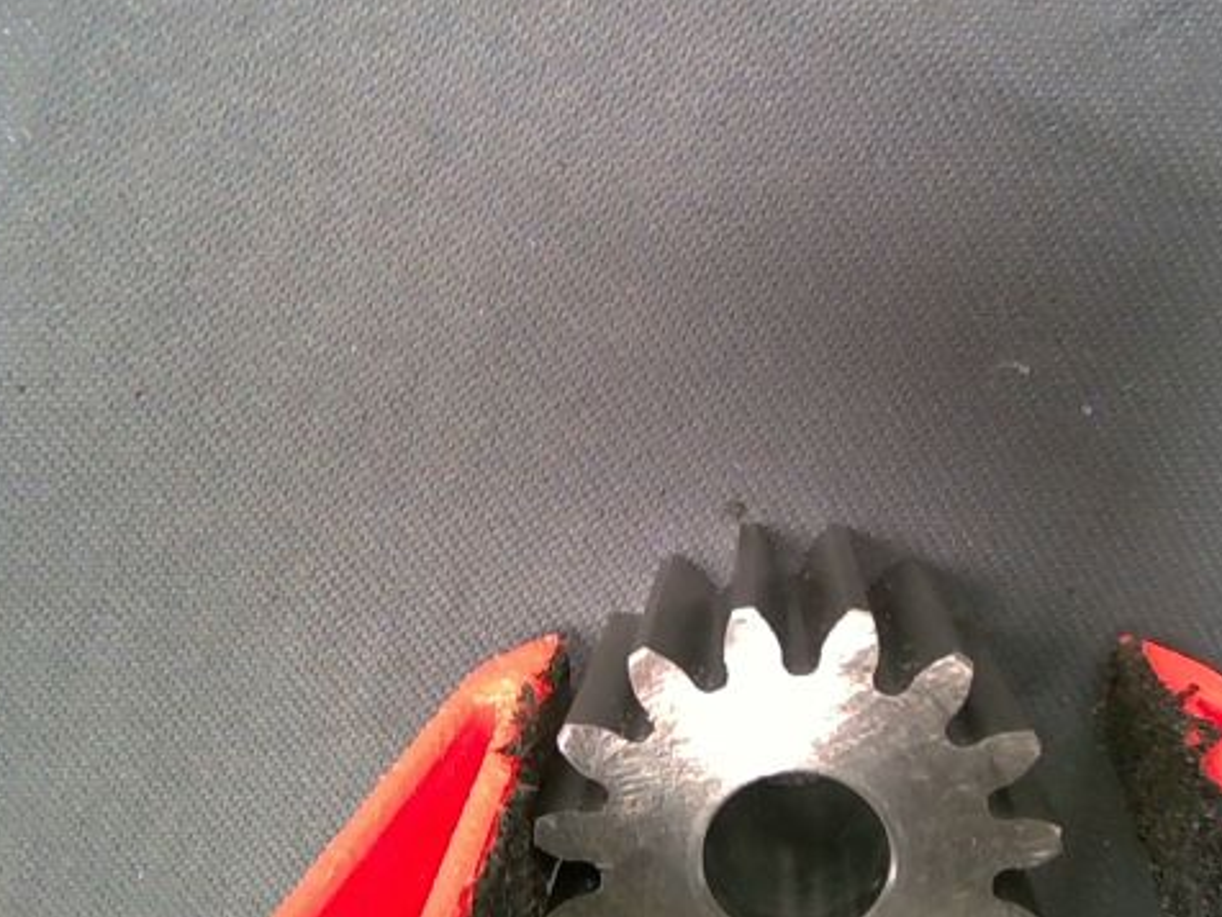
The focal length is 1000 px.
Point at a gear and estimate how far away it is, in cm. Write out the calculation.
Position in the image: (802, 848)
Endpoints: (555, 784), (1010, 784)
Span in the image = 1010 - 555 = 455 px
Actual span ≈ 3.6 cm
Distance from the camera = focal length × actual span / span in the image = 1000 × 3.6 / 455 = 7.9 cm
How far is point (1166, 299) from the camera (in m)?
0.095
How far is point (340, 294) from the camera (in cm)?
9.5
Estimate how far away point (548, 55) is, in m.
0.092
